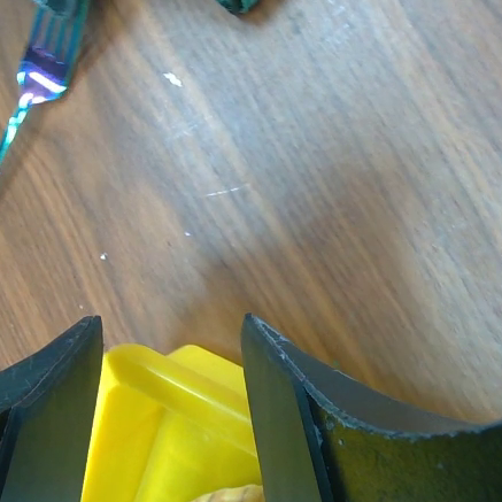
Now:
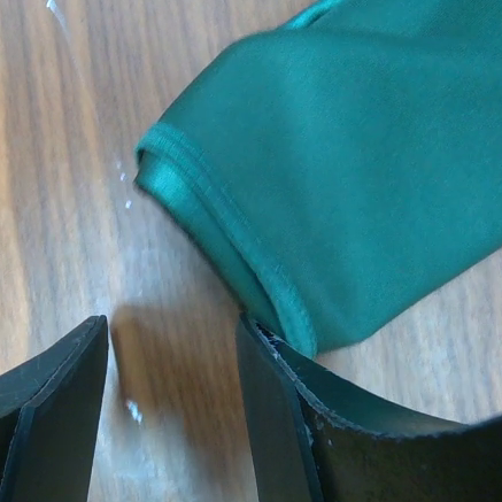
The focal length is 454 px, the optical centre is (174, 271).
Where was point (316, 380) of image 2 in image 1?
on the gripper
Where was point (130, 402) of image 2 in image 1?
[167, 74]
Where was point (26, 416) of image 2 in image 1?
on the gripper
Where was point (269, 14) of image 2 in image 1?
out of view
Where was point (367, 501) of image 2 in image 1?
on the gripper
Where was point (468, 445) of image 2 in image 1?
on the gripper
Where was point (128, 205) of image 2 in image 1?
out of view
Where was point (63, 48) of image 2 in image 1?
out of view
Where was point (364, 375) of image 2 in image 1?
out of view
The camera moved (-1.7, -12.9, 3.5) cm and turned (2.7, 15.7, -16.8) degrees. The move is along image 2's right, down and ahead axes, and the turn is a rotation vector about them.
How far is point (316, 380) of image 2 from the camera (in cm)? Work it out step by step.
Match in image 1: it moves with the camera, so can't triangulate
Estimated depth ≈ 9.0 cm
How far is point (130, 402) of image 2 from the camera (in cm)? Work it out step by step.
Match in image 1: (167, 74)
Lens distortion: small
Corrected for the turn = (167, 74) rotated by (-2.7, -15.7, 16.8) degrees = (98, 82)
Disparity in y = 82 - 402 = -320 px
Pixels from centre = 82 - 271 = -189 px
Depth = (focal length · move down - pixels from centre · move ahead) / disparity = (454 · (-12.9) - (-189) · 3.5) / (-320) = (-5856.6 - (-661.5)) / (-320) = -5195.1 / (-320) = 16.2 cm
